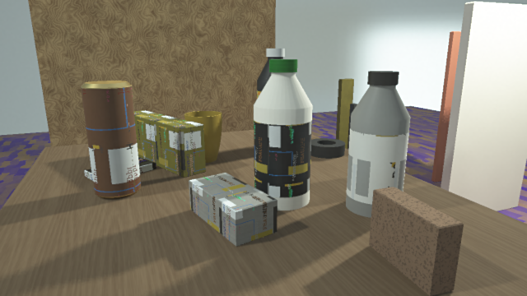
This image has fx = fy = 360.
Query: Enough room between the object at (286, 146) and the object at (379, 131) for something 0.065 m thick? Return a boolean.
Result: false
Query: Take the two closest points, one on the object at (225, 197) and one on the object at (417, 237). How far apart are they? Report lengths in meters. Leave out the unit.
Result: 0.084
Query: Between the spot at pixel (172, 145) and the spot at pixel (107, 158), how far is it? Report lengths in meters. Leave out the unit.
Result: 0.109
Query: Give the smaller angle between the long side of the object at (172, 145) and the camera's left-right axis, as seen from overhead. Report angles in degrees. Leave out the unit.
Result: 46
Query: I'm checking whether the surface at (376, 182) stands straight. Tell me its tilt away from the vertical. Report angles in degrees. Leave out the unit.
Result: 0
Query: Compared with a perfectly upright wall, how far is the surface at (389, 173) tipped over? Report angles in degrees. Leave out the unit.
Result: 0
